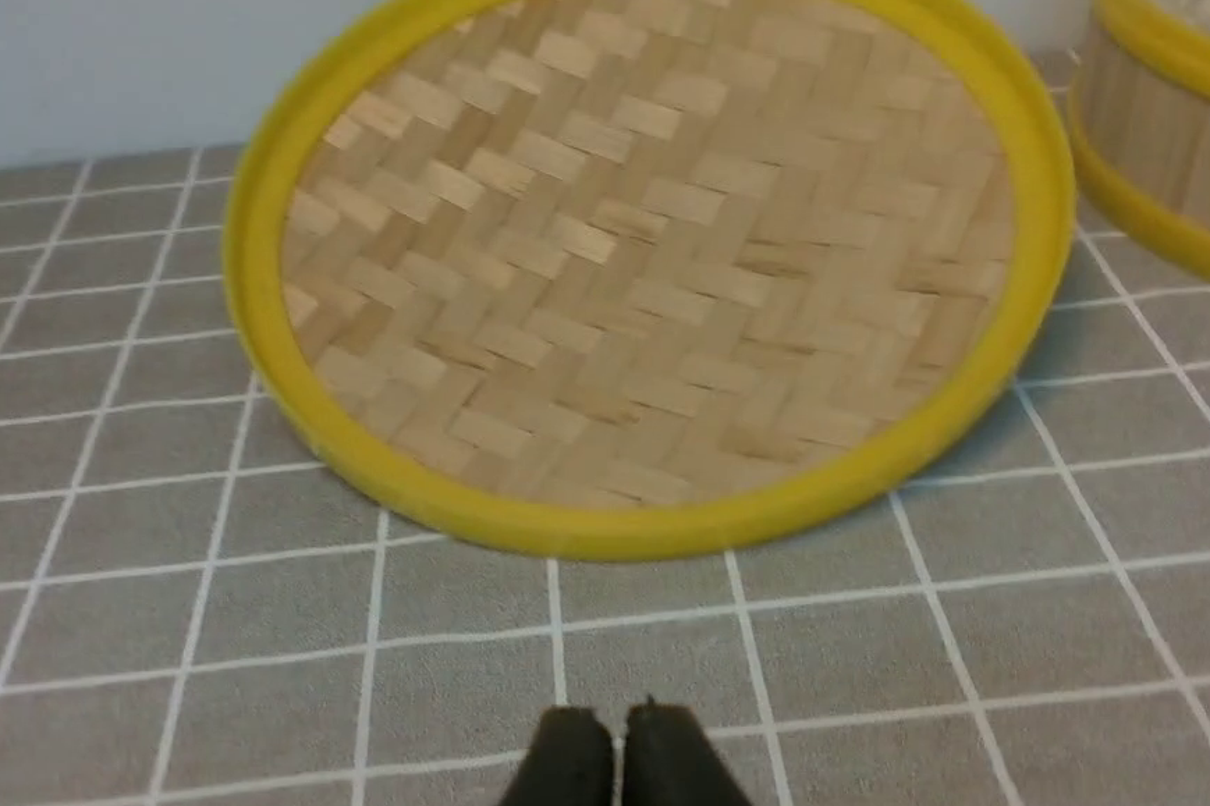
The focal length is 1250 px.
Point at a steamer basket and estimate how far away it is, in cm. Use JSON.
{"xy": [649, 222], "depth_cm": 42.2}
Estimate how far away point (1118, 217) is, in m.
0.435
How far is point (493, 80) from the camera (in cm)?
44.5
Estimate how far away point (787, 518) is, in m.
0.330
